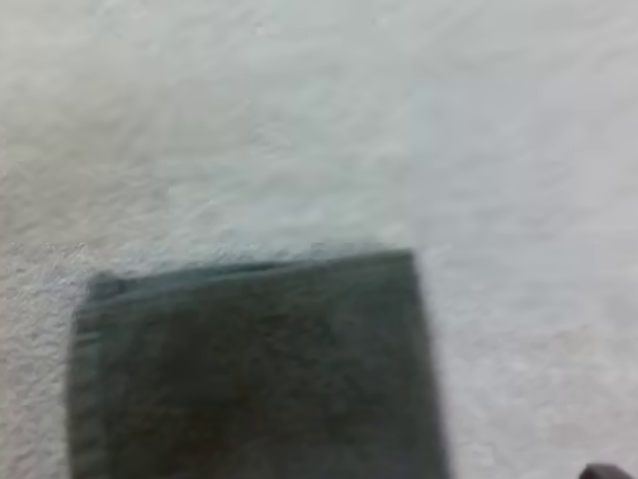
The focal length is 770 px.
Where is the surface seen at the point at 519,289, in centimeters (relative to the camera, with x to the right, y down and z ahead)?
(6.8, 1.7, 26.0)

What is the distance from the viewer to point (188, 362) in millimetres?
194

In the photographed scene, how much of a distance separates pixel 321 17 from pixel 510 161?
8.0cm

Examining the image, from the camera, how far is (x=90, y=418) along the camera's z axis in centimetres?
19.2

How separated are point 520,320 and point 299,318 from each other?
8.1cm

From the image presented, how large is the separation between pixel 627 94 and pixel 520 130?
4.0 cm

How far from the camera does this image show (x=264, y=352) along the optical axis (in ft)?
0.726

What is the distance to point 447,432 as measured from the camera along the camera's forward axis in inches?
10.13

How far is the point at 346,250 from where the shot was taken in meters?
0.259

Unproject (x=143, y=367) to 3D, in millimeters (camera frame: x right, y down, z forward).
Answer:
(-43, 31, 192)

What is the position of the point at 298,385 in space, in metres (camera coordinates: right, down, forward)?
(-0.006, 0.043, 0.229)

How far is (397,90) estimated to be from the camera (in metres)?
0.259

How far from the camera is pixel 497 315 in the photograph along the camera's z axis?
25.9 cm

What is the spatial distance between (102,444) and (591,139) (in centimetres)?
18.3

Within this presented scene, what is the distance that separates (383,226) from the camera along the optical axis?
0.850ft

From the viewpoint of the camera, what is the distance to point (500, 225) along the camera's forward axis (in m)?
0.260

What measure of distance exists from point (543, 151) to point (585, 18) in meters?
0.048

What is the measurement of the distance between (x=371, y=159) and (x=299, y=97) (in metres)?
0.031
